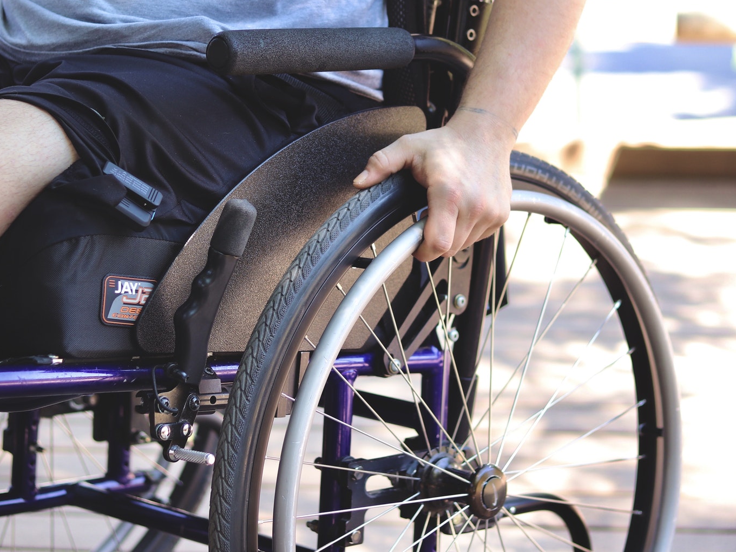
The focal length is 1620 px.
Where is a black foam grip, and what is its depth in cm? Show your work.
Pixel: (307, 50)
Opposite edges: (205, 54), (411, 47)
Size in pixels = sqrt((411 - 205)^2 + (54 - 47)^2) = 206 px
Physical size: about 17.5 cm
Depth = focal length * physical size / size in pixels = 1620 * 17.5 / 206 = 137.6 cm
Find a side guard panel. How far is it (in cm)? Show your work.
Pixel: (277, 223)
Opposite edges: (149, 350), (402, 106)
Size in pixels = sqrt((402 - 149)^2 + (350 - 106)^2) = 351 px
Physical size: about 32.2 cm
Depth = focal length * physical size / size in pixels = 1620 * 32.2 / 351 = 148.6 cm
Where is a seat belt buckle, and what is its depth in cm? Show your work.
Pixel: (135, 197)
Opposite edges: (109, 161), (151, 221)
Size in pixels = sqrt((151 - 109)^2 + (221 - 161)^2) = 73 px
Physical size: about 6.1 cm
Depth = focal length * physical size / size in pixels = 1620 * 6.1 / 73 = 135.4 cm
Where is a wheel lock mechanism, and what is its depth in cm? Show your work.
Pixel: (195, 344)
Opposite edges: (166, 459), (236, 199)
Size in pixels = sqrt((236 - 166)^2 + (459 - 199)^2) = 269 px
Physical size: about 22.8 cm
Depth = focal length * physical size / size in pixels = 1620 * 22.8 / 269 = 137.3 cm
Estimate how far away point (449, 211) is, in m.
1.436
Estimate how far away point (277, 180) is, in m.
1.470
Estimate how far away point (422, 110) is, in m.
1.629
